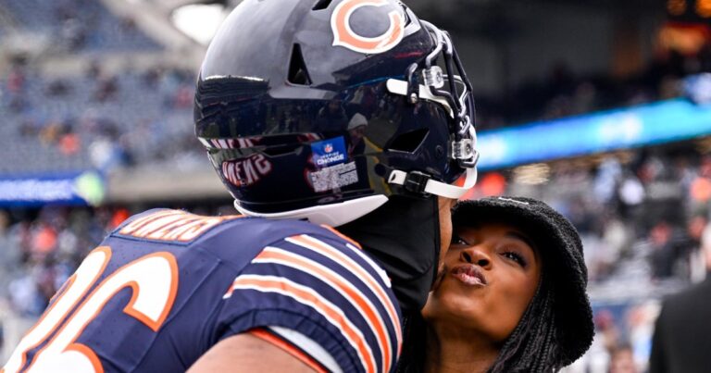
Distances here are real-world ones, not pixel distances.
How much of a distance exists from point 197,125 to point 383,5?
14.8 inches

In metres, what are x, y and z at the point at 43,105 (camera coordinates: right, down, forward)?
(-7.13, -1.84, 22.67)

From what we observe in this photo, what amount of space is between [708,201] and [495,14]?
626 centimetres

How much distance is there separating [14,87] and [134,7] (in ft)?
13.8

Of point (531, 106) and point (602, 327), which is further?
point (531, 106)

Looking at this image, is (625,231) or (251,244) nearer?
(251,244)

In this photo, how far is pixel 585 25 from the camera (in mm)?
14625

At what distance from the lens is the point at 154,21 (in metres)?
26.0

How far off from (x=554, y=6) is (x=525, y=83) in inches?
54.2

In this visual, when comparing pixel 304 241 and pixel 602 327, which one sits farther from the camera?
pixel 602 327

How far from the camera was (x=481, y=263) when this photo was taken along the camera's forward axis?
2.18 metres

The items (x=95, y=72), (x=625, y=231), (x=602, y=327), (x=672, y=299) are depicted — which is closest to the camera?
(x=672, y=299)

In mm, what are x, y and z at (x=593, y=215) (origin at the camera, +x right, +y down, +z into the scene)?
(2672, 322, 11102)

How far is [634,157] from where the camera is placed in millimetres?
13273

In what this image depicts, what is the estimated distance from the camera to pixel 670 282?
29.2 feet

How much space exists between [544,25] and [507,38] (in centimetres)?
67

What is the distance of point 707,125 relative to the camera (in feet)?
41.4

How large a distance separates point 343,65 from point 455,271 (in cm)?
74

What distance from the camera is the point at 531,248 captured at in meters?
2.24

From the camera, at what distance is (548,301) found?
2.22 meters

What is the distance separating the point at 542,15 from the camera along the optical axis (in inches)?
592

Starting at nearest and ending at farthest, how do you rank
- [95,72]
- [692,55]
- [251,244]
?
[251,244] → [692,55] → [95,72]

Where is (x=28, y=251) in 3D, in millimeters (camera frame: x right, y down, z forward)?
(-6236, 1235, 18875)
